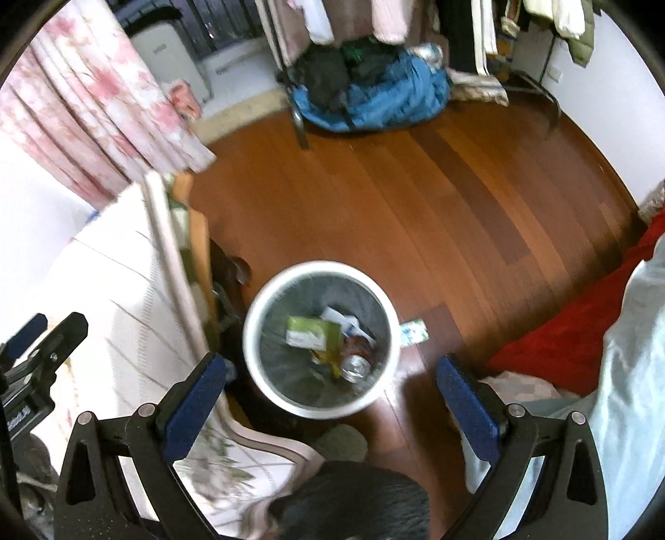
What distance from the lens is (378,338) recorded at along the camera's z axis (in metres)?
0.48

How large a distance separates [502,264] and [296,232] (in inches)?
24.66

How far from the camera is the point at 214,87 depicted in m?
1.28

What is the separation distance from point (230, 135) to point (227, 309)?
858 millimetres

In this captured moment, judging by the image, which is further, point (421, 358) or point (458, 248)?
point (458, 248)

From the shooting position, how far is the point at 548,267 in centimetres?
59.8

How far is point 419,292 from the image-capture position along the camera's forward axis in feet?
2.13

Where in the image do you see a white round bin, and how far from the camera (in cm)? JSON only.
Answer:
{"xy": [257, 366], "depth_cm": 38.7}

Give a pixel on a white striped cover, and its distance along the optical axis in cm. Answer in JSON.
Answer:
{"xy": [109, 299], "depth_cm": 28.1}

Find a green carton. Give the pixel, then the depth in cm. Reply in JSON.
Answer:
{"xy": [311, 332], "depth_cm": 48.2}

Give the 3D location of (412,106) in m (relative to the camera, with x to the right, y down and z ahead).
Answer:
(0.285, -0.605, 0.699)

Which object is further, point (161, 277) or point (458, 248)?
point (458, 248)

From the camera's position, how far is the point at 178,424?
0.07 m

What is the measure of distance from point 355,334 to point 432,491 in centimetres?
50.2

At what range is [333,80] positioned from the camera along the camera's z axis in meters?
0.62

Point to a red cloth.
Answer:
(582, 332)

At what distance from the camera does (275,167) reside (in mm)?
862

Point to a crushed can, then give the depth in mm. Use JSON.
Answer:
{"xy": [356, 366], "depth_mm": 469}

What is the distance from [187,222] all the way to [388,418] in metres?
0.63

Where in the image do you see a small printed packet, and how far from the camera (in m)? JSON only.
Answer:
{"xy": [413, 332], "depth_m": 0.611}

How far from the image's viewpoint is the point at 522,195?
0.68 meters

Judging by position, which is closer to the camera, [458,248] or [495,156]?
[458,248]

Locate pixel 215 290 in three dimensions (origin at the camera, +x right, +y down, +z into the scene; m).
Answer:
(-0.304, 0.021, 0.642)
